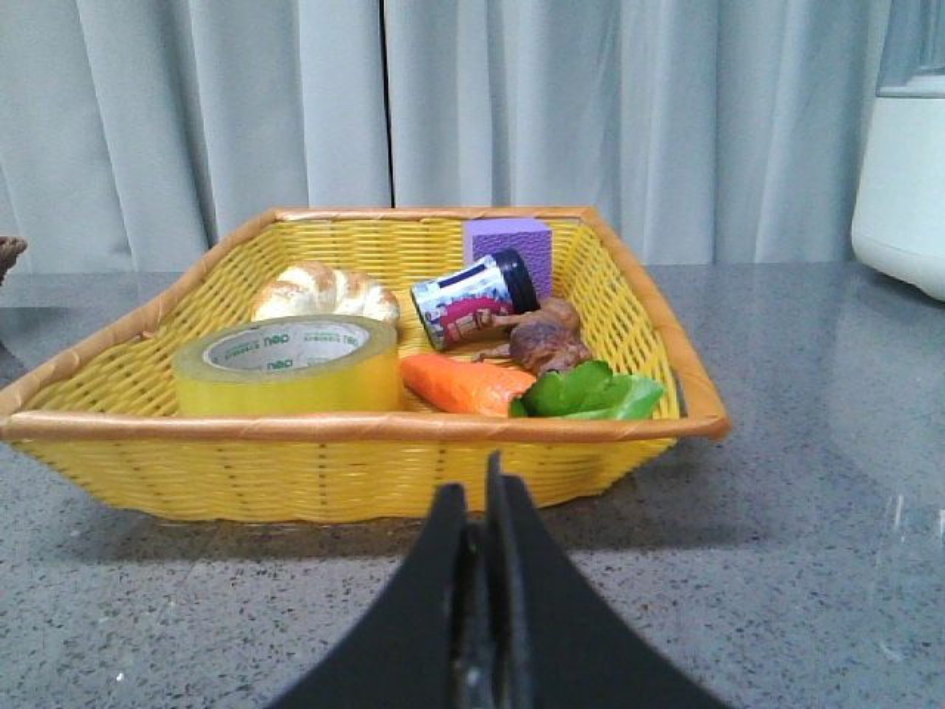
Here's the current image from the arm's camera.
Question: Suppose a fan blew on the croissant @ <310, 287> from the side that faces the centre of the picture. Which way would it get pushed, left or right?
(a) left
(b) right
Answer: (a)

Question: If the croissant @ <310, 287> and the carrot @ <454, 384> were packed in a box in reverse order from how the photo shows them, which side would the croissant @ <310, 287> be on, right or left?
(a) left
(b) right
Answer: (b)

